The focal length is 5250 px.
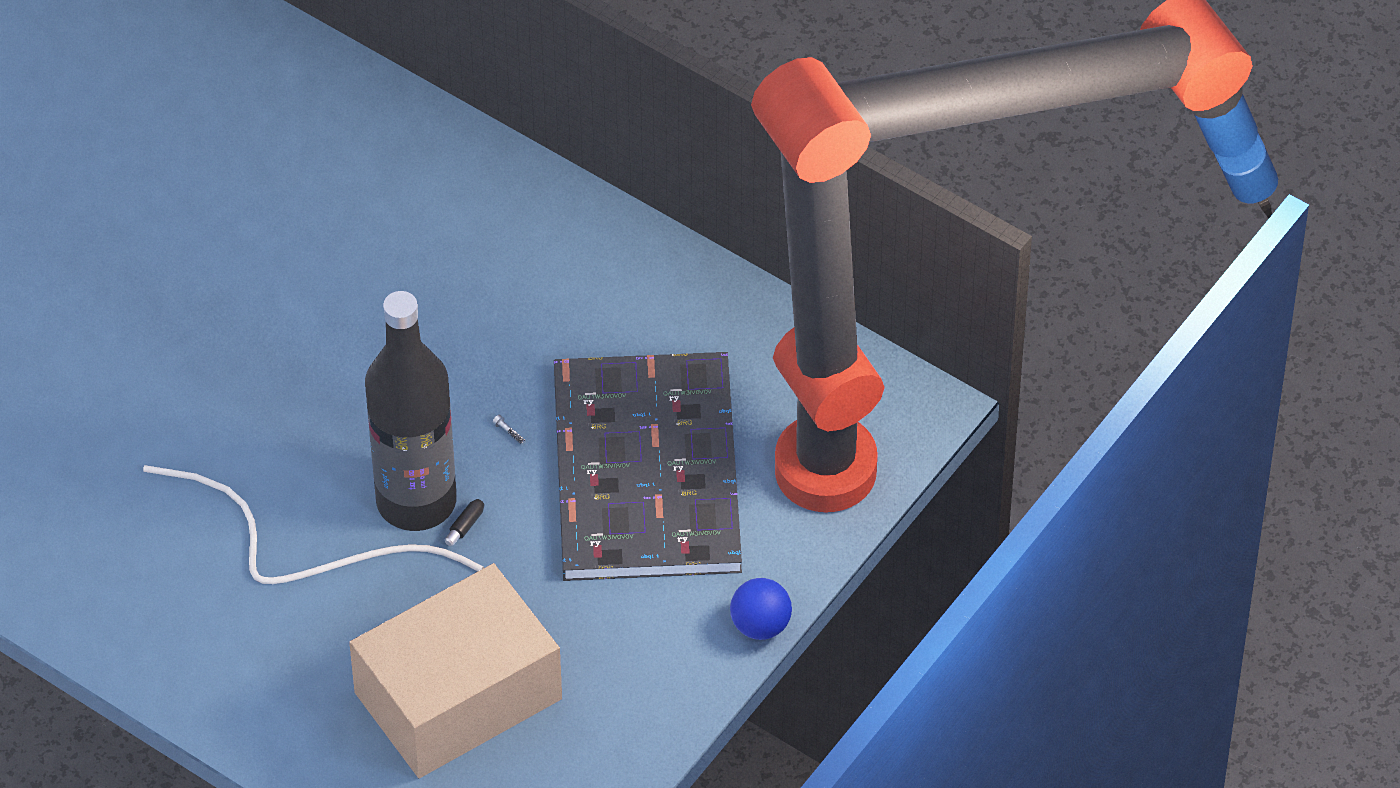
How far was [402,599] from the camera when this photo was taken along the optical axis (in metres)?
4.86

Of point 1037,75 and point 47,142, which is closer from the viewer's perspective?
point 1037,75

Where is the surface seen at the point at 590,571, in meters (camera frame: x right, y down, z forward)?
(-0.101, 0.164, 4.865)

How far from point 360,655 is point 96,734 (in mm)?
1094

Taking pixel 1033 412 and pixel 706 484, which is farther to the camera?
pixel 1033 412

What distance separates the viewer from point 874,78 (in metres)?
4.53

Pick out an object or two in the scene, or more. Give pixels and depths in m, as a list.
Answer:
- book [646,466]: 4.926 m
- ball [760,608]: 4.790 m

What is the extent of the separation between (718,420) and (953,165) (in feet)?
4.33

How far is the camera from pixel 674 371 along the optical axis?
499.1 cm

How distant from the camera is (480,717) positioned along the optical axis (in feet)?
15.52

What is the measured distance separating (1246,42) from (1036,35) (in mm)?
253

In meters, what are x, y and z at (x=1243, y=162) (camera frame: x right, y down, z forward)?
(0.503, -0.214, 4.859)

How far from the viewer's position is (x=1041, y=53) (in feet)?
15.19

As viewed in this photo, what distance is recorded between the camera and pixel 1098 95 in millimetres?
4667

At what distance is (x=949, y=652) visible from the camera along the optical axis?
4.25 meters

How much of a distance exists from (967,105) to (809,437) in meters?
0.43

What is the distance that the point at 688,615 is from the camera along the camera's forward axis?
15.909 feet

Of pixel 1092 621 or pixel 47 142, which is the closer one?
pixel 1092 621
